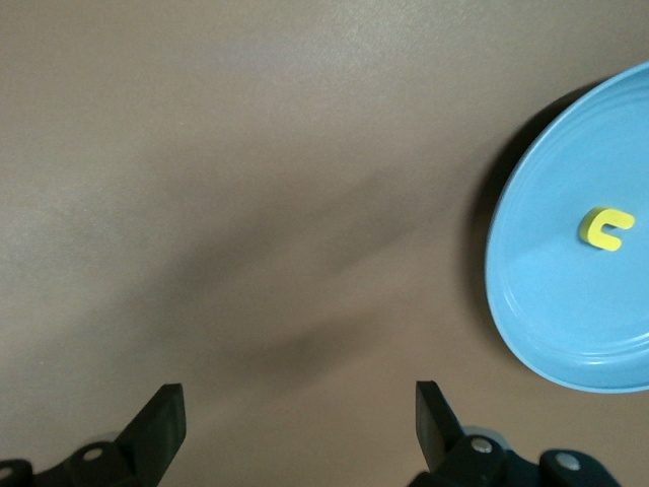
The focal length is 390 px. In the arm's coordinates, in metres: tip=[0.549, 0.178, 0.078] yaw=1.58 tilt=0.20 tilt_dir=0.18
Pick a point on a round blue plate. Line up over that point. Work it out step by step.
Round blue plate: pixel (548, 294)
Spot straight below the gripper: (303, 301)
Offset right in the picture ≈ 0.154 m
Offset up in the picture ≈ 0.002 m
Picture right, in the arm's axes = (cos(yaw), sin(yaw)) = (cos(1.58), sin(1.58)) = (-0.009, 1.000)
Picture up, in the arm's axes = (-sin(yaw), cos(yaw)) = (-1.000, -0.009)
Move = offset right × picture right + offset up × picture up = 0.154 × (-0.009, 1.000) + 0.002 × (-1.000, -0.009) = (-0.003, 0.154) m
Goal = tip + move = (0.549, 0.178) + (-0.003, 0.154) = (0.546, 0.332) m
Length of the move = √((-0.003)² + 0.154²) = 0.154 m
Lined up to begin with (within 0.02 m)? 0.154 ≥ 0.02, so no
